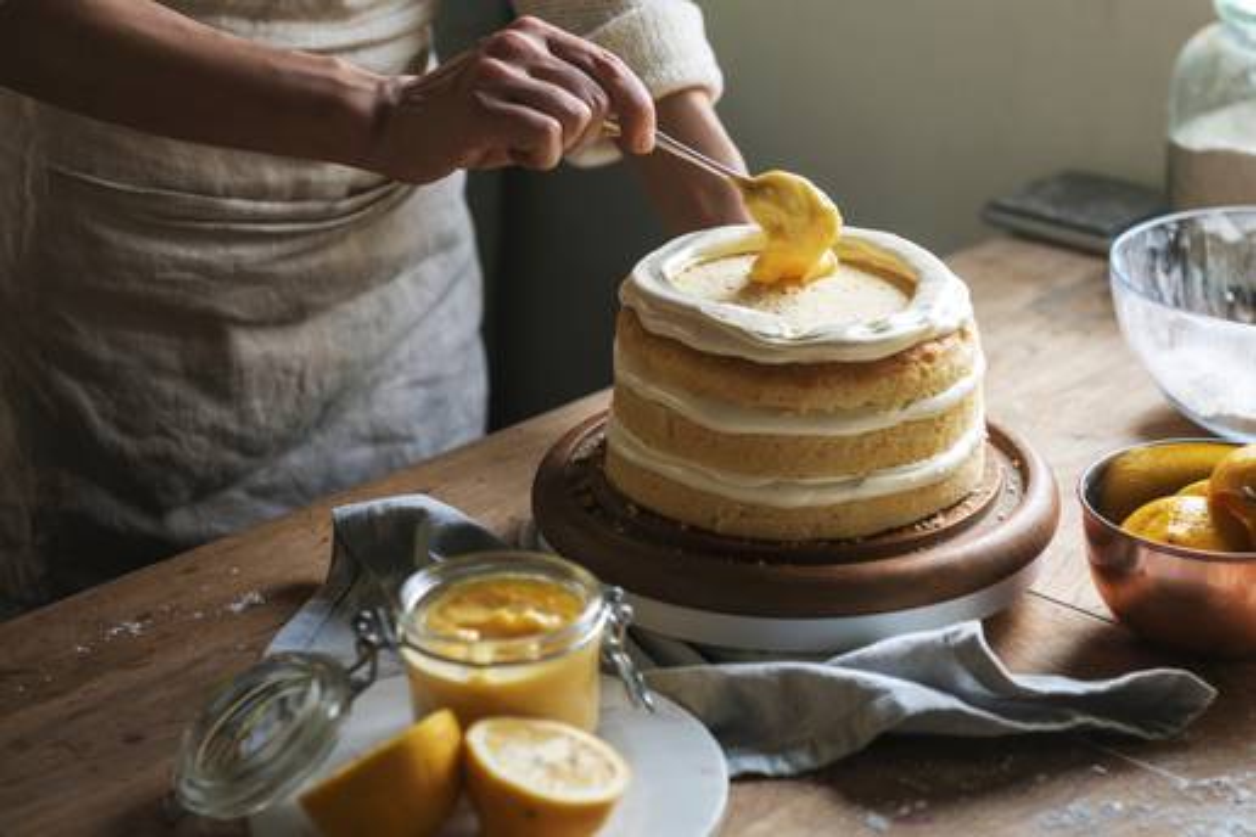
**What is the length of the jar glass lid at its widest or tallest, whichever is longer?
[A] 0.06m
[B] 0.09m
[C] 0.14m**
[B] 0.09m

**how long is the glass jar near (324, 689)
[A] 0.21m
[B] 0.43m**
[A] 0.21m

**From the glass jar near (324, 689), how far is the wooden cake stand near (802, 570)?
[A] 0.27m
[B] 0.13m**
[A] 0.27m

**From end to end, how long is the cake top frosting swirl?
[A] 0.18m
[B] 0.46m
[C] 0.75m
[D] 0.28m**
[A] 0.18m

